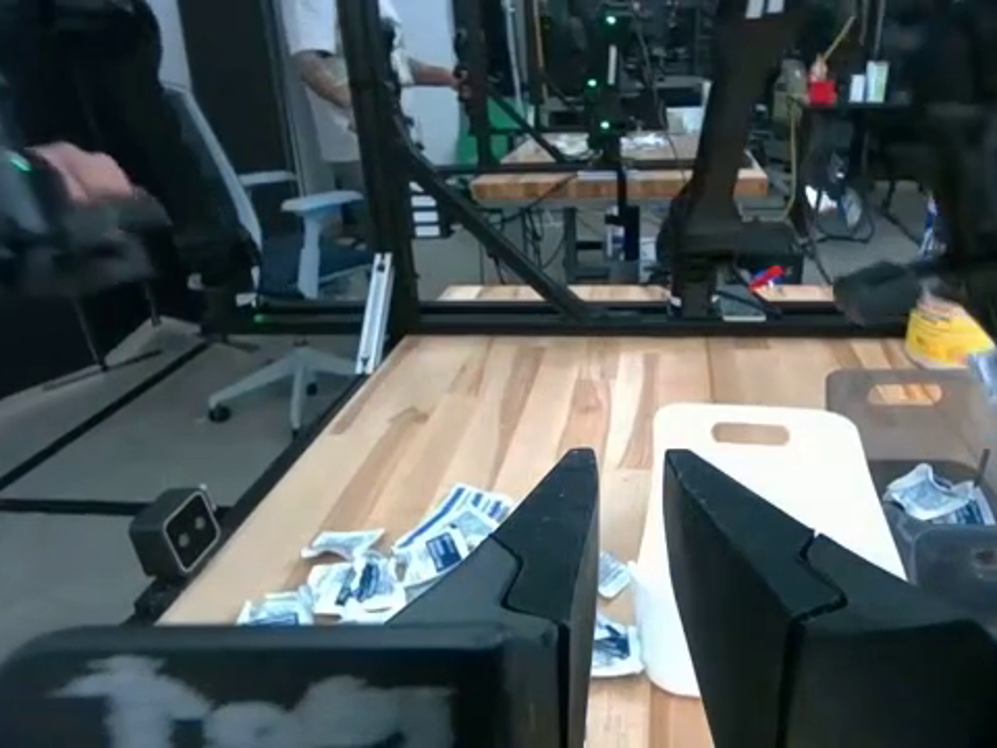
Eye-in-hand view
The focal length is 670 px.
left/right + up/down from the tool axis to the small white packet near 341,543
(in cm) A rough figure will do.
Left by 19 cm / down by 24 cm
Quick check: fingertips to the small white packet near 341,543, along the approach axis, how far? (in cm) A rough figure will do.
About 33 cm
